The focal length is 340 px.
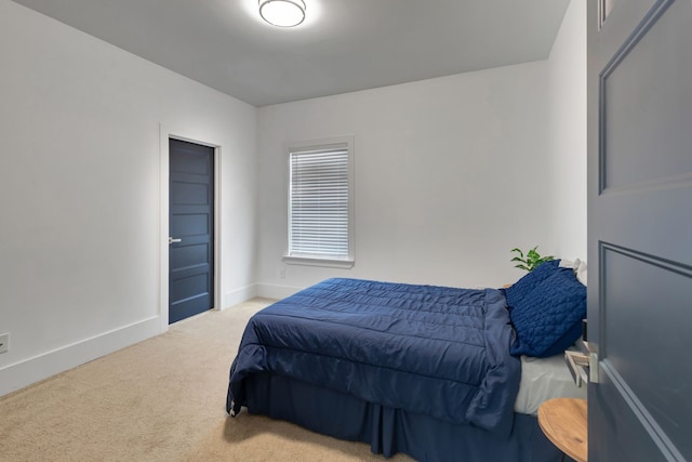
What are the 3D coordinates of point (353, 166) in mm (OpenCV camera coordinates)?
(88, -810, 4184)

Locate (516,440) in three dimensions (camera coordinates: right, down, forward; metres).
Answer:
(0.78, 0.96, 1.53)

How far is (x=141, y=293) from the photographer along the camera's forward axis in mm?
3330

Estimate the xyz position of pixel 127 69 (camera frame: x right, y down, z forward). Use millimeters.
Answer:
(-2057, -1514, 3148)

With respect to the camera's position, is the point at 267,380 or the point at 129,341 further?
the point at 129,341

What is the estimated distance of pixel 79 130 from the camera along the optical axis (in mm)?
2807

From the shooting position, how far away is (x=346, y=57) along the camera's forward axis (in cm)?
325

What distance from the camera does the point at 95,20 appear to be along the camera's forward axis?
8.63 ft

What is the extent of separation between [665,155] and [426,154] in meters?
3.38

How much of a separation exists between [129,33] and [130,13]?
0.34 metres

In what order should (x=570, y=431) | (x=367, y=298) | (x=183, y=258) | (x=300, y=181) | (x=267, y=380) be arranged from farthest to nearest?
(x=300, y=181), (x=183, y=258), (x=367, y=298), (x=267, y=380), (x=570, y=431)

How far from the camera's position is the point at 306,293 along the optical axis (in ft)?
8.57

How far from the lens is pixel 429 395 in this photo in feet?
5.35

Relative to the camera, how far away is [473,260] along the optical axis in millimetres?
3641

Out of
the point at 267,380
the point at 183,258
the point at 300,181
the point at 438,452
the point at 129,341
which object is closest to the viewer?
the point at 438,452

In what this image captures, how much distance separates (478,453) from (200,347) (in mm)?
2552

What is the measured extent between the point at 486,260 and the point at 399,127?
5.88 ft

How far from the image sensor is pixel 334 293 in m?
2.65

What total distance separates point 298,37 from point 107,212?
7.56 feet

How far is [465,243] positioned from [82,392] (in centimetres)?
358

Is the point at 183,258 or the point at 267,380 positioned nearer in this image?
the point at 267,380

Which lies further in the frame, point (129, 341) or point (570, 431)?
point (129, 341)

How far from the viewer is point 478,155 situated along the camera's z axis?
359cm
